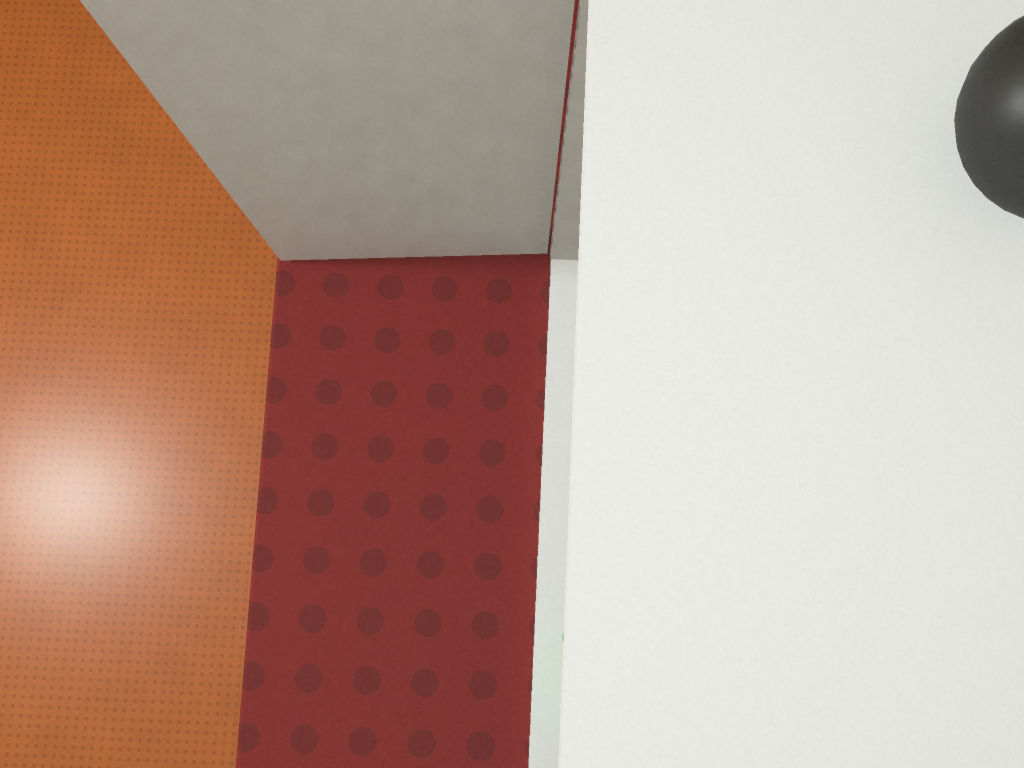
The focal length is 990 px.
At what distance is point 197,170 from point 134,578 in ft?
1.740

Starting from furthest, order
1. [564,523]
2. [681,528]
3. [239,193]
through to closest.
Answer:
[564,523]
[239,193]
[681,528]

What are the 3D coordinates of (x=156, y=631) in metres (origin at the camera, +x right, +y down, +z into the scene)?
(-0.431, 0.300, 1.201)

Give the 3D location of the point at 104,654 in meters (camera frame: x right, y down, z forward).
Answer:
(-0.493, 0.327, 1.197)

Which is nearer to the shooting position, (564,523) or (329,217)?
(329,217)

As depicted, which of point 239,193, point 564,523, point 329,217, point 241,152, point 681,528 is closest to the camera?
point 681,528

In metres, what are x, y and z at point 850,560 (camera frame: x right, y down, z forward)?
(0.067, 0.035, 0.197)

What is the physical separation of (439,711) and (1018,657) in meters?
0.301

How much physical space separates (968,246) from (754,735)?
11.0 cm

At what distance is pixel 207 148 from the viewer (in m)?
0.352

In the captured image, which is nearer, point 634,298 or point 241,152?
point 634,298

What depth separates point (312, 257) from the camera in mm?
478

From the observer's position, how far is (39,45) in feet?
4.391

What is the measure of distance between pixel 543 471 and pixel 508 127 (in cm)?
17.3

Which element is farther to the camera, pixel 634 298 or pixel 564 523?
pixel 564 523

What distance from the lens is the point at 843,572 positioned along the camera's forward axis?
197mm

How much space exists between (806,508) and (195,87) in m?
0.224

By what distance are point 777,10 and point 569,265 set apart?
25.9 centimetres

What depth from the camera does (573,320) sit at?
1.539 ft

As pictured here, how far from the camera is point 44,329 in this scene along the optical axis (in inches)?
49.94

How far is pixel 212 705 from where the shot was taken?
1186mm

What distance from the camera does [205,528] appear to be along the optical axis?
1.223m

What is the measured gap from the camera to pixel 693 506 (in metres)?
0.199
